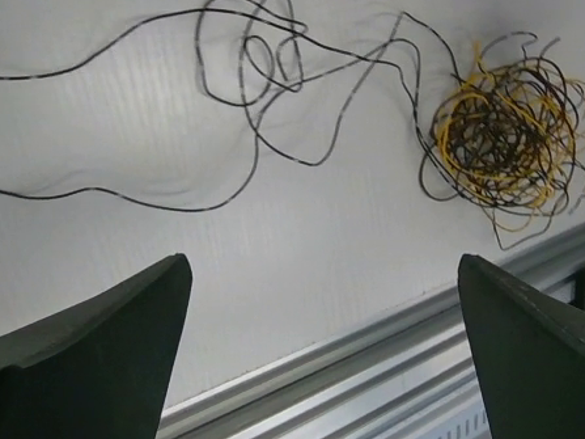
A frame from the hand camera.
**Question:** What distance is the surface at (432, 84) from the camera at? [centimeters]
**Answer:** I'd say 35.9 cm.

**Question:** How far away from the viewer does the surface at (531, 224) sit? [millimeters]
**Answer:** Its depth is about 449 mm.

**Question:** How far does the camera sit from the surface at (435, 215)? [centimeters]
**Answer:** It's roughly 39.0 cm from the lens.

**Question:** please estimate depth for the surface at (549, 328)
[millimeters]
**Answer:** 87 mm, roughly.

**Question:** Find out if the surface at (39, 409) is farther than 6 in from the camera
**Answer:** No

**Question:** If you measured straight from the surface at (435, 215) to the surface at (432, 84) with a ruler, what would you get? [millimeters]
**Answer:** About 99 mm.

